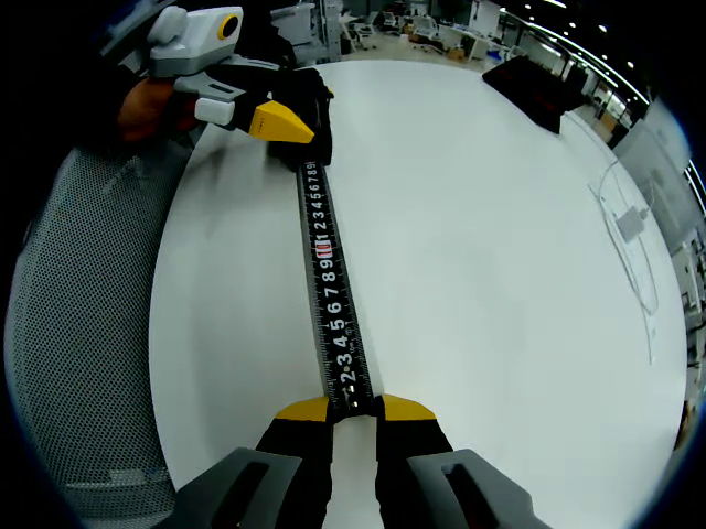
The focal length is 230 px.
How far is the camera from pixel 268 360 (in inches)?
5.27

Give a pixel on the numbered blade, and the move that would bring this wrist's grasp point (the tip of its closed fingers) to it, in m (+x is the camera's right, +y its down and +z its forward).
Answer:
(329, 281), offset (-0.017, -0.061, 0.001)

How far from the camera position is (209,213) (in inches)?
7.00

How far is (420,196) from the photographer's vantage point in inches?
6.86

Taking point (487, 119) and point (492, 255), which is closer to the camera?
point (492, 255)

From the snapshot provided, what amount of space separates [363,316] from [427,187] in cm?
11.9

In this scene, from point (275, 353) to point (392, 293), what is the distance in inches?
3.27

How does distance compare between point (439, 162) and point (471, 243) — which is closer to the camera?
point (471, 243)

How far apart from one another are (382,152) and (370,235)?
3.72 inches

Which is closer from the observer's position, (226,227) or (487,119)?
(226,227)

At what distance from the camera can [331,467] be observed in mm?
107

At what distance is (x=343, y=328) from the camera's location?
117mm

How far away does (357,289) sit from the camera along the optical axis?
149 millimetres

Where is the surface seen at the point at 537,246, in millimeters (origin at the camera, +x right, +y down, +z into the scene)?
(162, -30, 158)

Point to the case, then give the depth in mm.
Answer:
(303,92), 140 mm

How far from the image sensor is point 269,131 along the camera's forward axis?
0.143 meters

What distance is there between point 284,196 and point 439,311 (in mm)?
148

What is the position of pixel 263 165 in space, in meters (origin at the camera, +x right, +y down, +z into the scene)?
(-0.088, -0.111, 0.194)

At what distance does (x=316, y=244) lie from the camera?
136mm
